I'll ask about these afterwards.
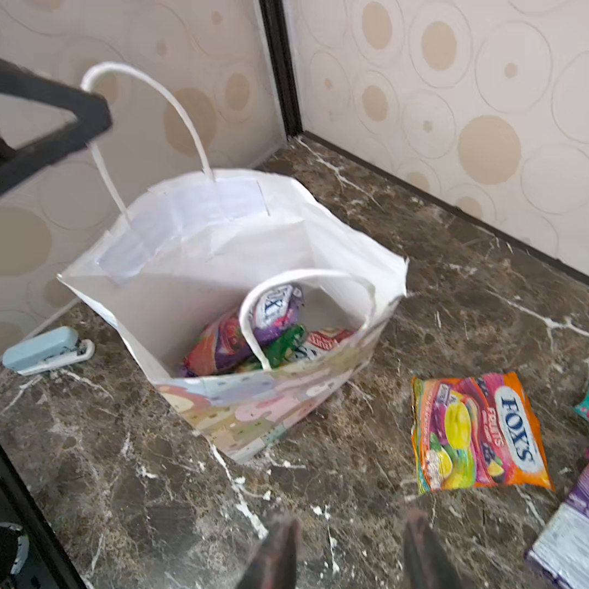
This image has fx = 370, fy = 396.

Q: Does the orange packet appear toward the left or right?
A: right
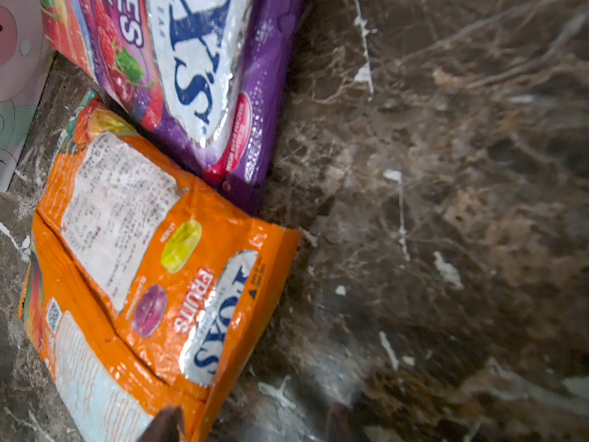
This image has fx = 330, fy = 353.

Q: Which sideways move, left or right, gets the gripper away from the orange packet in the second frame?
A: right
